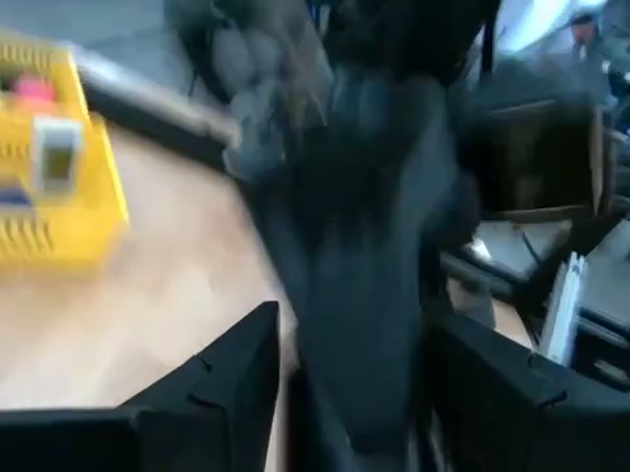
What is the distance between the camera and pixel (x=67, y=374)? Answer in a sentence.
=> Pixel (x=67, y=374) has a depth from the camera of 252 millimetres.
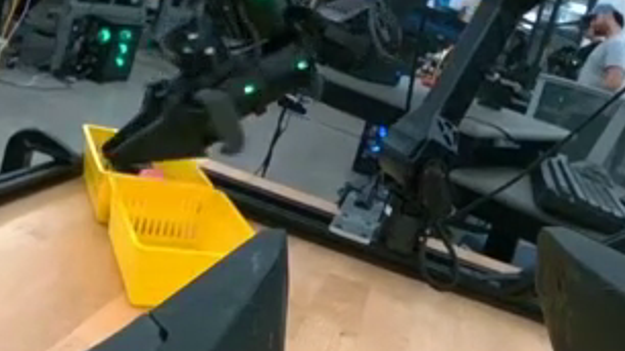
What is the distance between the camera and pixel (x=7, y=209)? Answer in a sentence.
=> Pixel (x=7, y=209) has a depth from the camera of 622 millimetres.
